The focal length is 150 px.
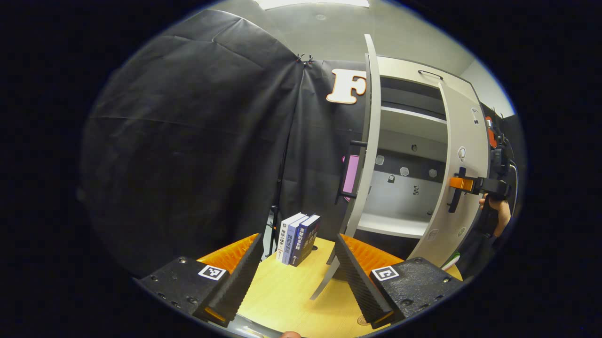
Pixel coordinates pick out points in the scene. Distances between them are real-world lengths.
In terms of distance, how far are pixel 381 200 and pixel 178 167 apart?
2.696 ft

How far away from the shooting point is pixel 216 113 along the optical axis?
1.388ft

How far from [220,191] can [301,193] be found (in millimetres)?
430

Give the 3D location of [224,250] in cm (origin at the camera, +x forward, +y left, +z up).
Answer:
(9.5, 6.2, -7.2)

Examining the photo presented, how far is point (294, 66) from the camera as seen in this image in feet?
2.417

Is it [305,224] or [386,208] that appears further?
[386,208]

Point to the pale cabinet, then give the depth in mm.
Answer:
[414, 141], 555 mm

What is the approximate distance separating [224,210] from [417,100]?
1.010 meters

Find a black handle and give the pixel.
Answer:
[344,171]

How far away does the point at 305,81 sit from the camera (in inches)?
31.19

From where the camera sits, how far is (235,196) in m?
0.582

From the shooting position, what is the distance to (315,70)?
2.570 ft

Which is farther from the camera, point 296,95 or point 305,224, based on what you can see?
point 296,95

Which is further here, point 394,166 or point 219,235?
point 394,166

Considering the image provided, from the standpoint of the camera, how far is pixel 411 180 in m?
0.561

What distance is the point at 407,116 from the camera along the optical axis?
1.271 feet

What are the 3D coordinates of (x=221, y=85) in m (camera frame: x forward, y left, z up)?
(0.395, 0.280, 0.347)

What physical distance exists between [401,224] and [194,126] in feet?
2.652

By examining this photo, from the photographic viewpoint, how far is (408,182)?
1.857 ft

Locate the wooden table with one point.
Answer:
(291,290)
